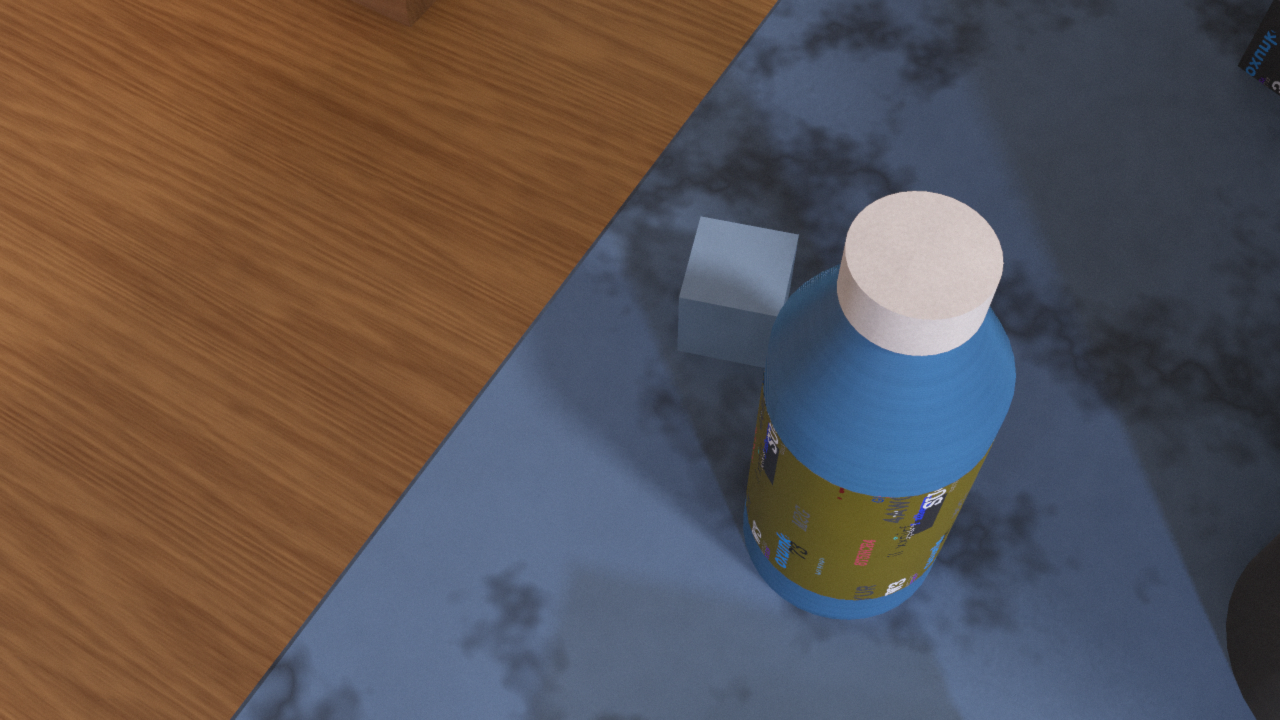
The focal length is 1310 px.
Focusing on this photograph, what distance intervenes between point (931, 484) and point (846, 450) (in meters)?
0.022

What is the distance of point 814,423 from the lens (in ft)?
0.897

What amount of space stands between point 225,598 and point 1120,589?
909 millimetres

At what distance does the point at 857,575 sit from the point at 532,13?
4.031ft

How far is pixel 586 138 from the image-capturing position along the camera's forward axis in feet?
4.478

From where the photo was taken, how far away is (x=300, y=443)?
118.6 centimetres

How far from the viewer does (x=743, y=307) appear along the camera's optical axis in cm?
36.6

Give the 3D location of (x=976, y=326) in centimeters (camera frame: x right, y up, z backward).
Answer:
(6.5, 0.6, -25.4)

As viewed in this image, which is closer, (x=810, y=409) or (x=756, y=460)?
(x=810, y=409)

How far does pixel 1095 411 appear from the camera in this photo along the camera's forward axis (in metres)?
0.381

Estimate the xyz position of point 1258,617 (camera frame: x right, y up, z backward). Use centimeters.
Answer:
(15.4, -6.4, -32.7)

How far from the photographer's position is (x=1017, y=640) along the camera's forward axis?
1.136 feet

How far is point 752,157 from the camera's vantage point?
430 millimetres

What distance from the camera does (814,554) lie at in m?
0.318

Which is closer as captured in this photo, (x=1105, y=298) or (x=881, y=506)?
(x=881, y=506)

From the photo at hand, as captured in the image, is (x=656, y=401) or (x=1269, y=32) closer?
(x=656, y=401)

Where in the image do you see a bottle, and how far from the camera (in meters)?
(878, 408), 0.264 meters

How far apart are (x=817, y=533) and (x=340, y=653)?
13.2 centimetres
